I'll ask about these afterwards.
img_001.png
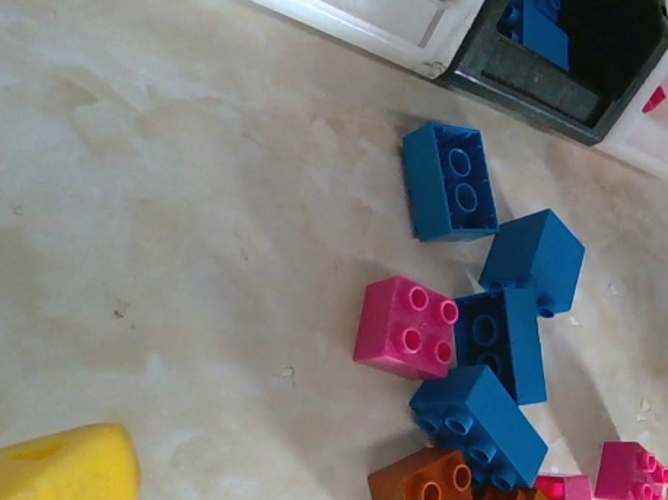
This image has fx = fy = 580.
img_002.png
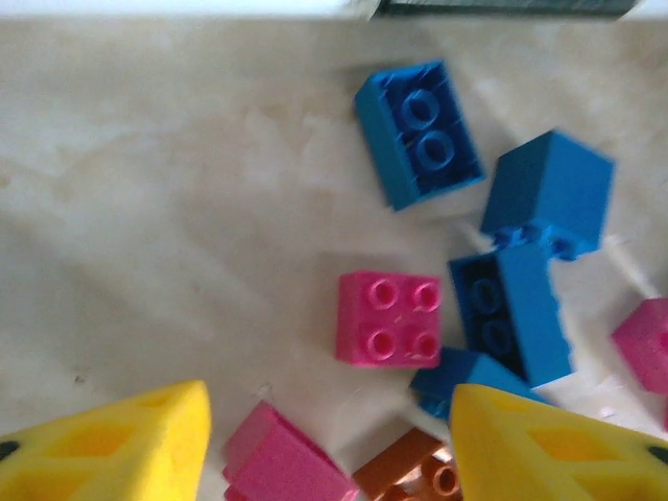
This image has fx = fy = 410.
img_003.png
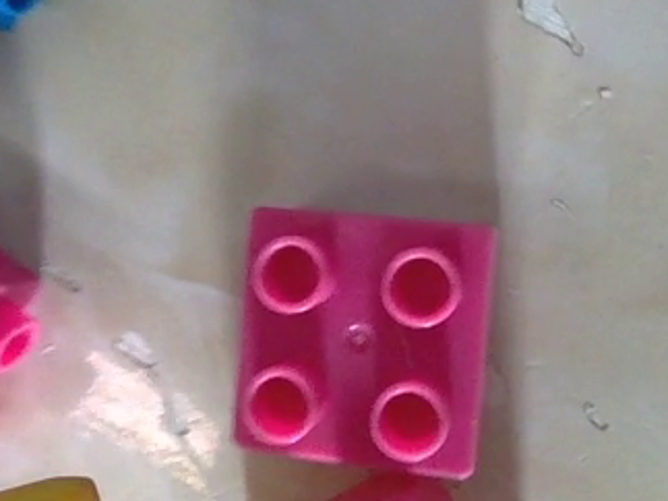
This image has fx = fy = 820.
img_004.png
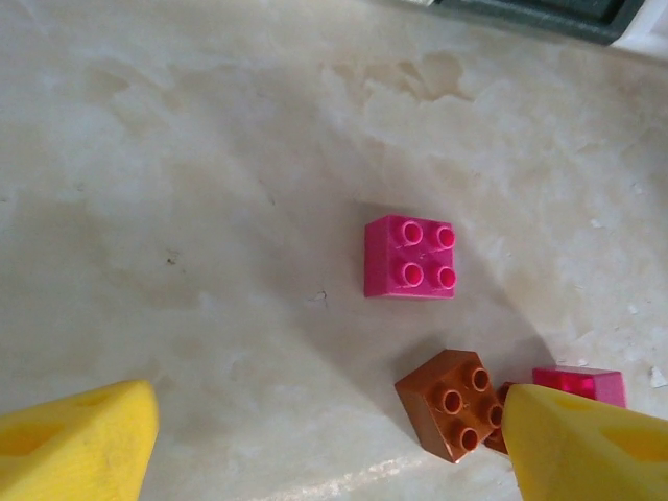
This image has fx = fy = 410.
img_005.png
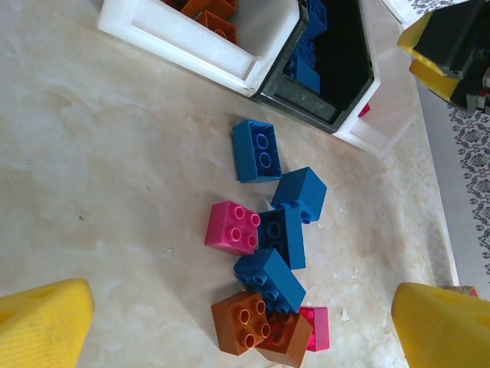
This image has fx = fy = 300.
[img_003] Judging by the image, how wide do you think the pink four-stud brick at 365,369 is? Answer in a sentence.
Width-wise, the pink four-stud brick at 365,369 comes in at 31 millimeters.
